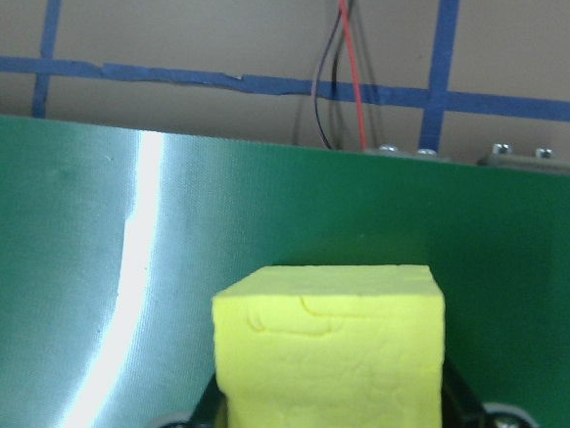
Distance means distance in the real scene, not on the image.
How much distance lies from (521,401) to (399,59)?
168 millimetres

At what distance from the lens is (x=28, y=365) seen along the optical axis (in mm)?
206

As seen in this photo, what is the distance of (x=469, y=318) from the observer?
164 mm

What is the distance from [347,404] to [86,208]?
0.139 metres

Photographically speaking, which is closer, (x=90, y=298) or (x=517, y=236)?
(x=517, y=236)

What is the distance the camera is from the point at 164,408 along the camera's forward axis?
0.191 metres

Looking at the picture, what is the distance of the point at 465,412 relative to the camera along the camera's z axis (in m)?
0.116

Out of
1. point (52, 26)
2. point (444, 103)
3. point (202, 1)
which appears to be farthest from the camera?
point (52, 26)

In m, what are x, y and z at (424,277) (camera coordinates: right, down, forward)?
(0.045, 0.021, 0.146)

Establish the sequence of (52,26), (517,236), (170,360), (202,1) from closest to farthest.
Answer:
(517,236) → (170,360) → (202,1) → (52,26)

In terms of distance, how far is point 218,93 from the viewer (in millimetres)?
259

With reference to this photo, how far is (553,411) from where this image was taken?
0.518 feet

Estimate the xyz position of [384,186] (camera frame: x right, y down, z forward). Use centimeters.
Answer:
(3.7, -1.0, 16.9)

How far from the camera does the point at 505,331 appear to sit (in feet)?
0.528

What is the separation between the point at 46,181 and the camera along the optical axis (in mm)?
205

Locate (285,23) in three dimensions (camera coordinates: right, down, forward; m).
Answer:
(0.000, -0.105, 0.250)

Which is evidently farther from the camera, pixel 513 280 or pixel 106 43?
pixel 106 43

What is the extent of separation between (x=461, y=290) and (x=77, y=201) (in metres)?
0.163

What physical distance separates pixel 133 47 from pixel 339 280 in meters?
0.205

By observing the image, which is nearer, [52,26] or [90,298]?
[90,298]

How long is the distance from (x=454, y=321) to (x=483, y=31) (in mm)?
150

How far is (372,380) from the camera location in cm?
12.6

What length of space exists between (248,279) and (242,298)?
0.024 m
